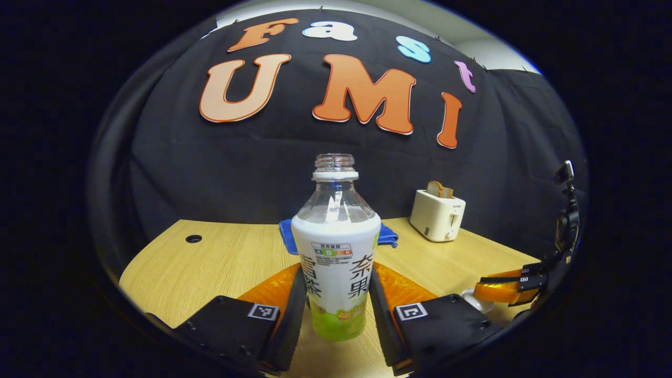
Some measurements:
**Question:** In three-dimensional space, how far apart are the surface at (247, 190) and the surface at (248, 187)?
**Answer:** 12 millimetres.

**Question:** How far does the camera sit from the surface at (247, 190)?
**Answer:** 489 millimetres.

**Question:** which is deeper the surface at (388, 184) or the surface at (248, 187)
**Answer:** The surface at (388, 184).

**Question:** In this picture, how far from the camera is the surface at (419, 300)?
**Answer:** 73 millimetres.

